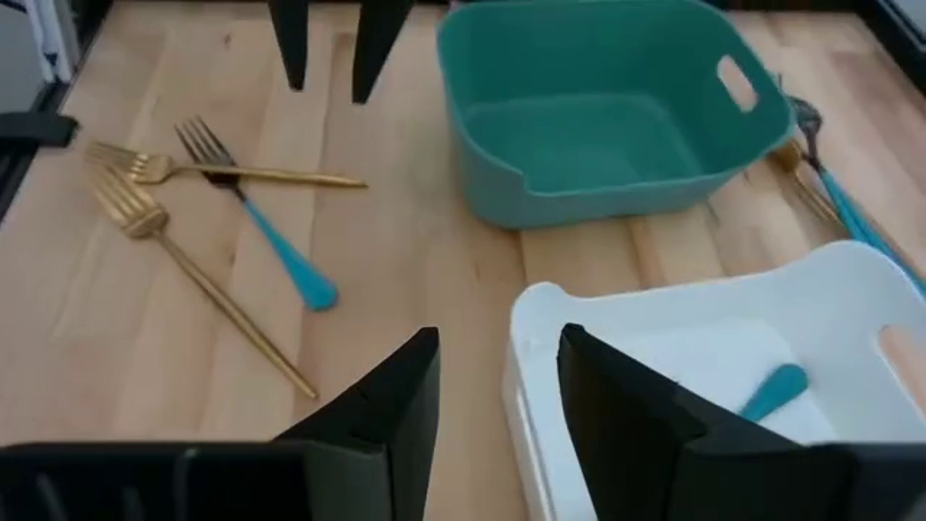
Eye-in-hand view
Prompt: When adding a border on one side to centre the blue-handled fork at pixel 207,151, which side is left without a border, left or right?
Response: right

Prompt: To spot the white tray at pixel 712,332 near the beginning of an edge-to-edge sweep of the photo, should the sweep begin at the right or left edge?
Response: right

